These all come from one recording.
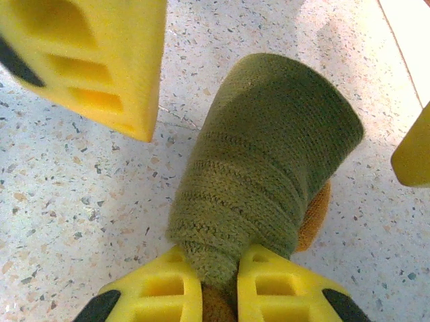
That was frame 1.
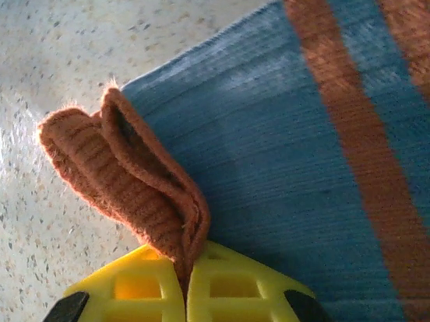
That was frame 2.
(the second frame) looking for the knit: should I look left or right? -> Left.
